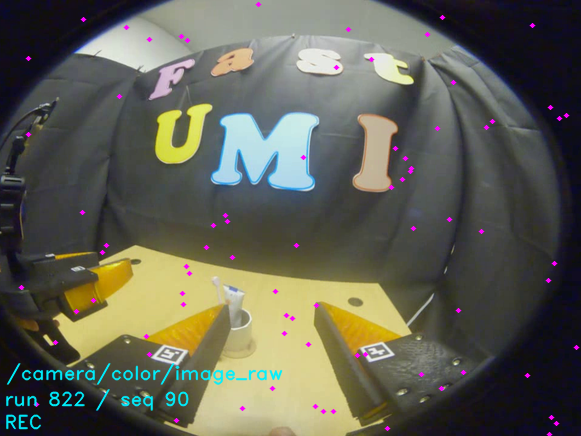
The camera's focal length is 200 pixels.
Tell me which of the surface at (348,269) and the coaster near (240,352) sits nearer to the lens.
the coaster near (240,352)
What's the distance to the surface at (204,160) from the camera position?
651 mm
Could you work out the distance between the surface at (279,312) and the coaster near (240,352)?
205 mm
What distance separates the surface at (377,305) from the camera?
543 mm
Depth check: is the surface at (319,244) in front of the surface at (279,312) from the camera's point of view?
no
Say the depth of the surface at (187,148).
645 mm
